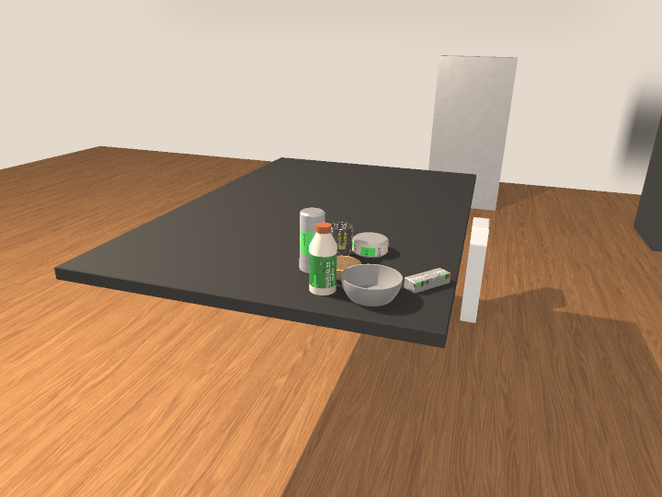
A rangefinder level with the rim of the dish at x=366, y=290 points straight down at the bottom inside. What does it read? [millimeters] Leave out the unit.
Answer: 39
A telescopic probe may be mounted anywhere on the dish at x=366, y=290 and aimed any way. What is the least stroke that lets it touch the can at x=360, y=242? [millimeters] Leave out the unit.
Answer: 134
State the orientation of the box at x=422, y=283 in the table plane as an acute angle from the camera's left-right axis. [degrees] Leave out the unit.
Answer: 33
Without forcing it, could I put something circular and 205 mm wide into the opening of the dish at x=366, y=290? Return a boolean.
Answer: False
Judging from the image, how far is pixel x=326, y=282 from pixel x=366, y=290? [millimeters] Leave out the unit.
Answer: 93
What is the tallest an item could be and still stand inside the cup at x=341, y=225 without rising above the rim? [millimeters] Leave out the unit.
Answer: 72
